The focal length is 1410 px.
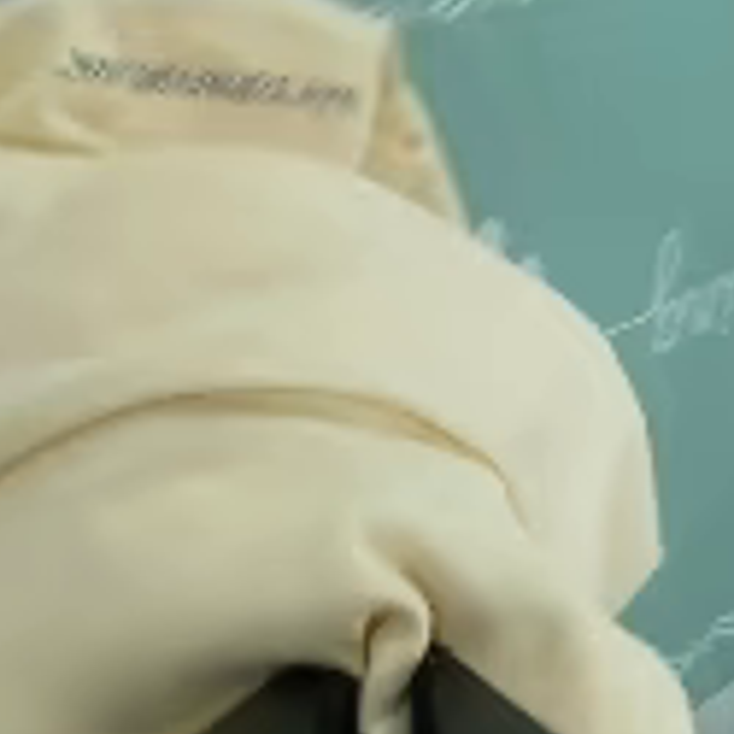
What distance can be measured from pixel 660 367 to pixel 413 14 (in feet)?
0.45

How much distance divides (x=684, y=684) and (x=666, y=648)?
0.55 inches

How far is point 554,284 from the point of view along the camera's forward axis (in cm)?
43.3

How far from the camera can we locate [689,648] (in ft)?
1.48

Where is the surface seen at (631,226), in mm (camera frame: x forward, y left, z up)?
(458, -85, 45)

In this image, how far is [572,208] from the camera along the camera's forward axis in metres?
0.44

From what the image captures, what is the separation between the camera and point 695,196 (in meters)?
0.48

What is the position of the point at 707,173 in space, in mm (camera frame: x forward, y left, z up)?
(486, -116, 66)

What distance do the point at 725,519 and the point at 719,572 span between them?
0.059 feet

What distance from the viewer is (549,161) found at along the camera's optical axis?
1.437 feet

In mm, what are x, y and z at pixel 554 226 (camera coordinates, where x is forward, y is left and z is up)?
(436, -58, 43)

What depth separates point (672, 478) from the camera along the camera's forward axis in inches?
17.93

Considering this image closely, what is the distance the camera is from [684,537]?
0.46 m

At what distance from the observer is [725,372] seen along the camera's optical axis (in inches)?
18.85

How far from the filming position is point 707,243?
481 millimetres
